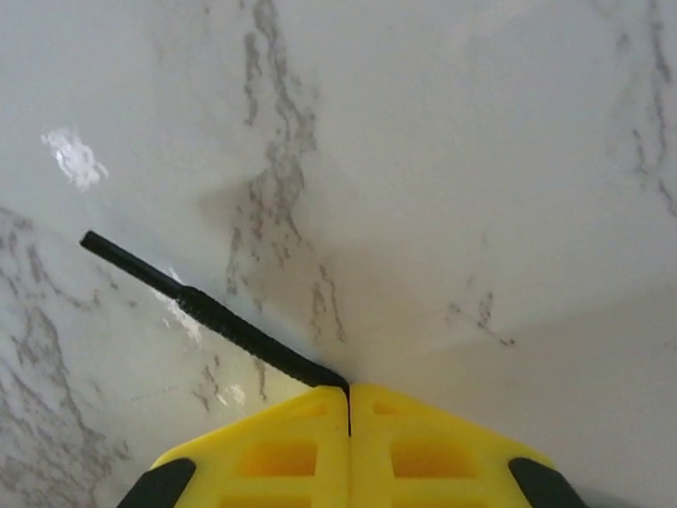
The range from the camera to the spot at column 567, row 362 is 8.9 centimetres.
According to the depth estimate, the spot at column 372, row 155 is 7.6 centimetres from the camera.
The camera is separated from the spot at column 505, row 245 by 8.1 centimetres.
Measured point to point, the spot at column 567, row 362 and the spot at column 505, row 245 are 2.7 centimetres apart.
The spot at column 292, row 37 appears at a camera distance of 7.0 centimetres.
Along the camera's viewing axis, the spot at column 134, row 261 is 8.2 centimetres out.
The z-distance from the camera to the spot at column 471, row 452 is 6.6 centimetres.
